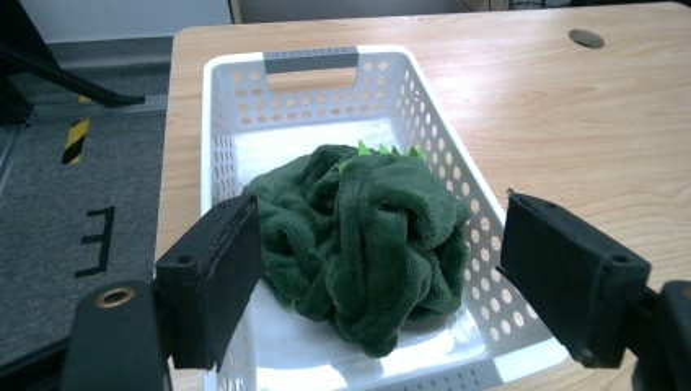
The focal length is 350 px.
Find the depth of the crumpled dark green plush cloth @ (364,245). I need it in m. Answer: 0.184
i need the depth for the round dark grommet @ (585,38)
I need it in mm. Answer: 492
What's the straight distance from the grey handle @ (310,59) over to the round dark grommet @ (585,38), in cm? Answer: 43.2
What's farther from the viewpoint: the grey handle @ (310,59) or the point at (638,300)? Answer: grey handle @ (310,59)
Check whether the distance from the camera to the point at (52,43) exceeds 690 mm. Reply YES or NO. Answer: YES.
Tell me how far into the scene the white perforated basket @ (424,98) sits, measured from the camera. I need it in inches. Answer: 11.0
